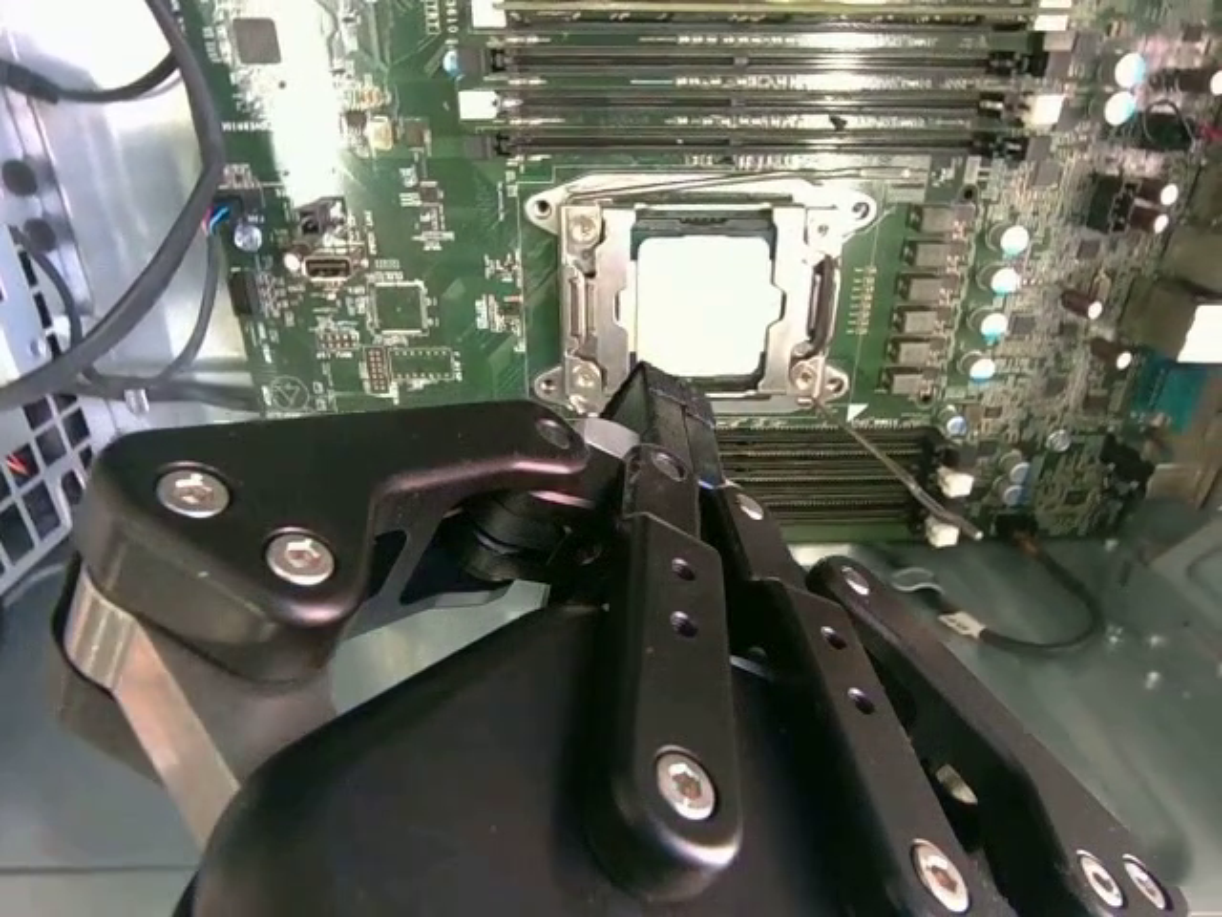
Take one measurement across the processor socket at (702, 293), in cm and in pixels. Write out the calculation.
True size ≈ 8.5 cm
Edge pixels: (560, 293), (837, 293)
Apparent size = 837 - 560 = 277 px
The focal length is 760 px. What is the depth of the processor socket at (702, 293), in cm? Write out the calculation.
Distance from the camera = focal length * true size / apparent size = 760 * 8.5 / 277 = 23.3 cm
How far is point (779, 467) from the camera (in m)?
0.266
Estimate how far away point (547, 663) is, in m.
0.080
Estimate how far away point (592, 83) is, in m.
0.207
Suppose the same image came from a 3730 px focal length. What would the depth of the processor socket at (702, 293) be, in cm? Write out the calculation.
Distance from the camera = focal length * true size / apparent size = 3730 * 8.5 / 277 = 114.5 cm
